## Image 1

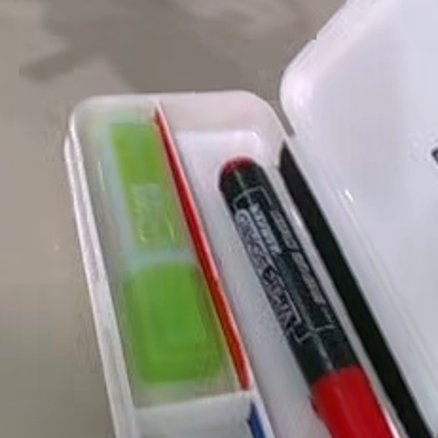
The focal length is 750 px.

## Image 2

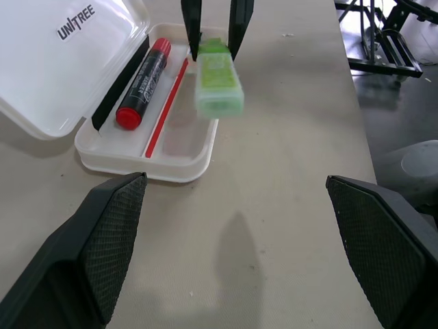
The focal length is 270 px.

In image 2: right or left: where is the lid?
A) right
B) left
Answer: B
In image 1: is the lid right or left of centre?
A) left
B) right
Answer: B
